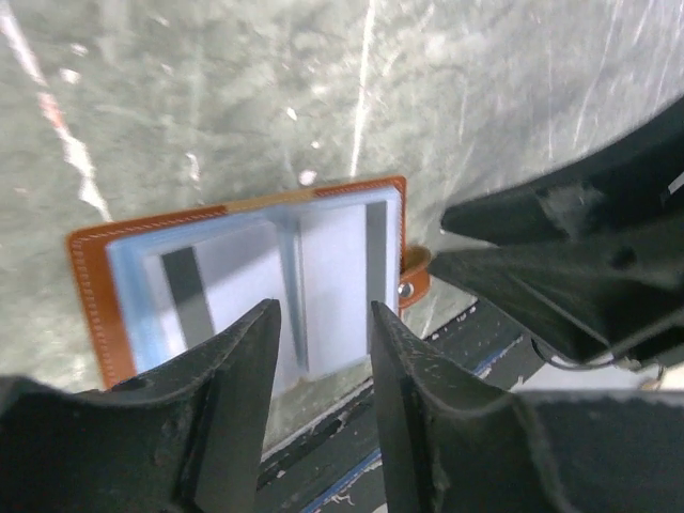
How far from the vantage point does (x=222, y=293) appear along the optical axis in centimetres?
17.4

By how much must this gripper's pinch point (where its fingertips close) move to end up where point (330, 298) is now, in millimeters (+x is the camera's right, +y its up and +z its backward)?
(-6, -1, -59)

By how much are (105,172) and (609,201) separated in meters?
0.20

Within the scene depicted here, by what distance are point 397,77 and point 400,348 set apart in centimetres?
15.8

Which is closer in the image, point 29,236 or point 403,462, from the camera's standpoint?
point 403,462

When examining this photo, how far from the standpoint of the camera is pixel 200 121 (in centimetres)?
16.0

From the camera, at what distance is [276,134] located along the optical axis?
0.589 feet

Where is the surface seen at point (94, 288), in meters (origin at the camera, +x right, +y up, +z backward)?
(-0.090, -0.011, -0.152)

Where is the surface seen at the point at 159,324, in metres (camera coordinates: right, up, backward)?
(-0.070, -0.025, -0.162)

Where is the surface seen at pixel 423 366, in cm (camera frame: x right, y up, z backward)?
(1.7, -2.2, -8.7)

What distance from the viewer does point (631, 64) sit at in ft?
1.13

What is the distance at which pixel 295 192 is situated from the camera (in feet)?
0.63

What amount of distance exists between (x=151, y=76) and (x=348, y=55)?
8.7 cm

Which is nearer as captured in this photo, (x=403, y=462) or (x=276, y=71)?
(x=403, y=462)

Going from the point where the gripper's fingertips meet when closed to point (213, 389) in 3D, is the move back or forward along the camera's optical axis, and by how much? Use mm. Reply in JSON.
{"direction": "back", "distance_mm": 75}

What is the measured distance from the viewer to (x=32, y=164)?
13.4 cm

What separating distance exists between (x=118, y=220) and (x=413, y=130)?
0.15 m

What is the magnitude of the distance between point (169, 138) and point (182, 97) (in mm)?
16

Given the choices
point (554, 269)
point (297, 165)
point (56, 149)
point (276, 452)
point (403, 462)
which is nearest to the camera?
point (403, 462)

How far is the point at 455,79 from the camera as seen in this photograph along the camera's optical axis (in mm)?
233

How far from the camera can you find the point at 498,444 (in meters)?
0.04

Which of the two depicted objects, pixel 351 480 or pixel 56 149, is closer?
pixel 56 149

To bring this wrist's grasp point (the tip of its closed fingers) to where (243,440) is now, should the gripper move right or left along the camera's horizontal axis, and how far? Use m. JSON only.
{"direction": "left", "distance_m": 0.023}

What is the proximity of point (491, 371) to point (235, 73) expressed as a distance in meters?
0.29

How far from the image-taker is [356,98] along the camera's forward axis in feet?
0.65

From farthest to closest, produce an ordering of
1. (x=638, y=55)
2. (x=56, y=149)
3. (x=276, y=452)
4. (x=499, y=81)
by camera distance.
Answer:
(x=638, y=55), (x=499, y=81), (x=276, y=452), (x=56, y=149)

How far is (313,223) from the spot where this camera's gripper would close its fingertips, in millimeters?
55
